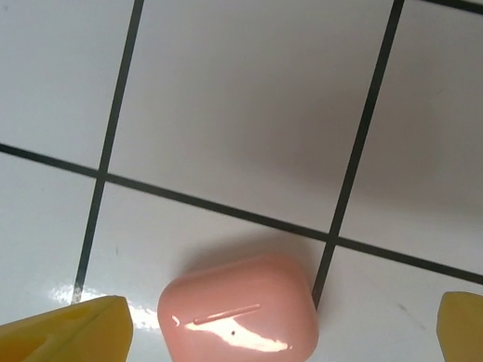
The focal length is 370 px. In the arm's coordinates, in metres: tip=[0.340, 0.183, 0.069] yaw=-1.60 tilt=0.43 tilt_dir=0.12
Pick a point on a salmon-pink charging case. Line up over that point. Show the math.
Salmon-pink charging case: at (236, 320)
Where the gripper would land: (291, 262)
Error right in the image ~ -0.019 m
Error up in the image ~ -0.020 m
Image right, in the arm's axes = (cos(yaw), sin(yaw)) = (cos(-1.60), sin(-1.60)) = (-0.029, -1.000)
Image up, in the arm's axes = (-sin(yaw), cos(yaw)) = (1.000, -0.029)
Move = error right * image right + error up * image up = -0.019 * (-0.029, -1.000) + (-0.020) * (1.000, -0.029) = (-0.019, 0.020) m
Goal = tip + move = (0.340, 0.183) + (-0.019, 0.020) = (0.321, 0.203) m
Length of the move = sqrt((-0.019)**2 + 0.020**2) = 0.028 m
Lined up already (within 0.02 m)? 0.028 >= 0.02, so no
